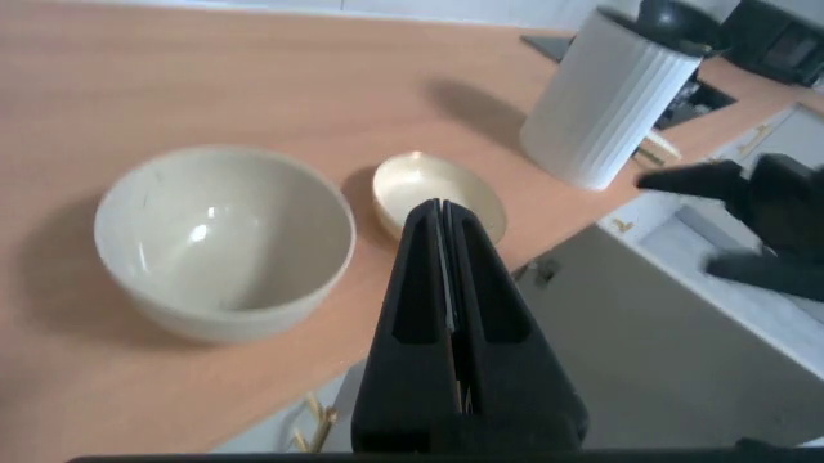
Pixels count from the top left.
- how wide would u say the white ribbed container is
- 13.7 cm
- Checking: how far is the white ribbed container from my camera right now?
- 49.4 cm
